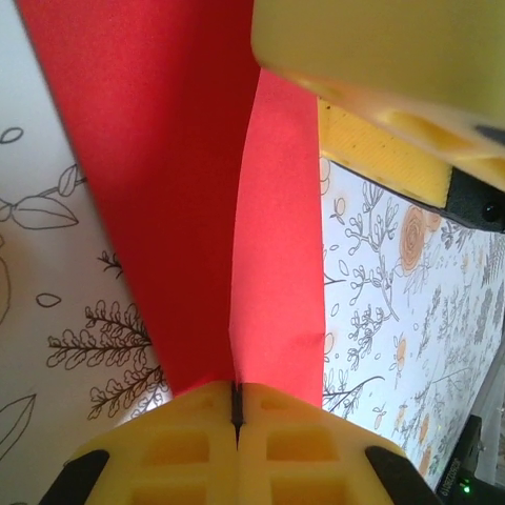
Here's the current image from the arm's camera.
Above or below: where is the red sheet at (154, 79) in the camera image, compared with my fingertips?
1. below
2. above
2. above
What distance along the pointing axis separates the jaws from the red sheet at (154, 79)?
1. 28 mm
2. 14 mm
2. 14 mm
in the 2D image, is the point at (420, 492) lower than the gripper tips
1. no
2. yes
2. yes
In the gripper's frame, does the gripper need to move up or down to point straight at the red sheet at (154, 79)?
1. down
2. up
2. up
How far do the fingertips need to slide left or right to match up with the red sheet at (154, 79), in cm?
Left: 1.6 cm
